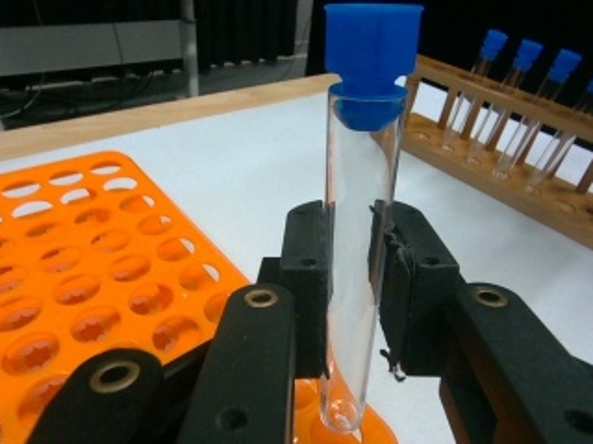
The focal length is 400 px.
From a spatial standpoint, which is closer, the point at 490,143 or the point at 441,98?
the point at 490,143

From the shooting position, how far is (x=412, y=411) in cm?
19.3

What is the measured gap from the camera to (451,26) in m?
1.04

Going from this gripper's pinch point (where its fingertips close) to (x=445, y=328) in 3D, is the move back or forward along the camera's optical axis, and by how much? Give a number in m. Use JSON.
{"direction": "back", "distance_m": 0.037}

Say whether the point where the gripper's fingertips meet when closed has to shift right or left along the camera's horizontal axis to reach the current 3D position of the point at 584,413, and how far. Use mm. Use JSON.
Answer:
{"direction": "right", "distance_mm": 20}

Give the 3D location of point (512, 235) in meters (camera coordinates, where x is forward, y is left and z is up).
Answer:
(0.316, -0.174, -0.011)

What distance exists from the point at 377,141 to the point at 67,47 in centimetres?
176.0

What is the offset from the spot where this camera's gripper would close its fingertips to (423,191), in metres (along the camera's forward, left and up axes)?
(0.244, -0.100, 0.035)

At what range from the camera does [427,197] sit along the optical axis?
13.76 inches

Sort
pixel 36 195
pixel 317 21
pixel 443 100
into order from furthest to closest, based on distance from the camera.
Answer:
pixel 317 21, pixel 443 100, pixel 36 195

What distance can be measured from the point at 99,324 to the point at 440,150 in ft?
1.11

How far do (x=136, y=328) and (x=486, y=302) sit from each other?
0.14 m

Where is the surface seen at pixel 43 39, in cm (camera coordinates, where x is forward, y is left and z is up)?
(142.7, 87.7, 63.4)

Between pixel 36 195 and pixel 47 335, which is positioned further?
pixel 36 195

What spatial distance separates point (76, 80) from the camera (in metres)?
1.95

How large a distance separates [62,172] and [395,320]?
0.23 m

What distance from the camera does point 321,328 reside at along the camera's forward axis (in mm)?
80

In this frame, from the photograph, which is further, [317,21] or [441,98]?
[317,21]

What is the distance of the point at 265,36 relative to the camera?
8.127 feet

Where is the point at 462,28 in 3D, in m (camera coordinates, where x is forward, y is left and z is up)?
(1.019, -0.430, 0.501)

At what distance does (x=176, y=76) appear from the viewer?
2211 millimetres

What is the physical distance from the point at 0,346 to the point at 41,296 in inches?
0.96

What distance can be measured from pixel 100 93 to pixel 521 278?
2.08 m

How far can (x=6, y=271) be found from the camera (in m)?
0.18

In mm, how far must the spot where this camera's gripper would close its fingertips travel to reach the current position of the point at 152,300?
103

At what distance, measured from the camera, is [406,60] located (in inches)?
2.50

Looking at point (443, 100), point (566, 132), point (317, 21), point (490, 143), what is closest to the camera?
point (566, 132)
